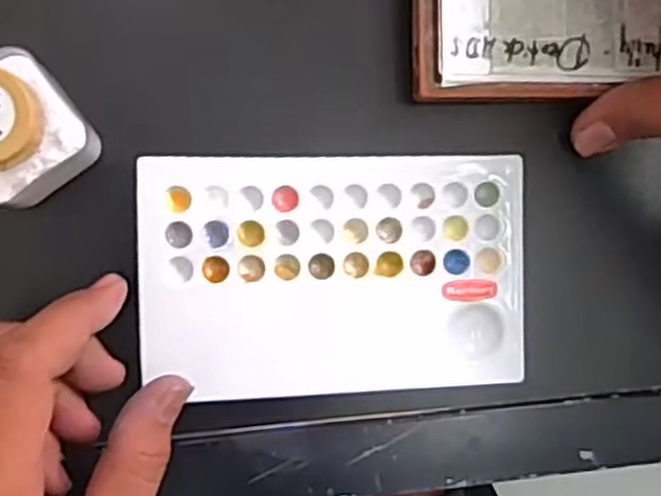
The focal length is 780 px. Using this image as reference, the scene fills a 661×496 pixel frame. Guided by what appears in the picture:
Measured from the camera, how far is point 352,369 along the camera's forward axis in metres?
0.315

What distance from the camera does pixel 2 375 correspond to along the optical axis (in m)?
0.234

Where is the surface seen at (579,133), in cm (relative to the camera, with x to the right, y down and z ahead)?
(10.3, -4.8, 32.7)

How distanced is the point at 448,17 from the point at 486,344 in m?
0.130

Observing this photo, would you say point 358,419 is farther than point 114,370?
Yes

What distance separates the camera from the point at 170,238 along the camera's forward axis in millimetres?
300

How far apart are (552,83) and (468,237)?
7.1cm

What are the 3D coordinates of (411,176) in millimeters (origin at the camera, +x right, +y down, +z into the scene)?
(33, -28, 316)

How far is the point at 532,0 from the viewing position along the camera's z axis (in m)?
0.311

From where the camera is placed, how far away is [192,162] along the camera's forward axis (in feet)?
0.992

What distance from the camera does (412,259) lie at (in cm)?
31.7

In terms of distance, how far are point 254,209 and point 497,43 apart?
0.115 meters

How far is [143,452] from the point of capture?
10.73 inches

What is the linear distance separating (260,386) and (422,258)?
0.083 m

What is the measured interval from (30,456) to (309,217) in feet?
0.438

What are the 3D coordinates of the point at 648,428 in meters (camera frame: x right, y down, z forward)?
(0.164, 0.093, 0.402)

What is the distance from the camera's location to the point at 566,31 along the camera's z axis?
1.031 feet

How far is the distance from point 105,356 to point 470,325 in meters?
0.144

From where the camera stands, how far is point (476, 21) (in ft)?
1.006
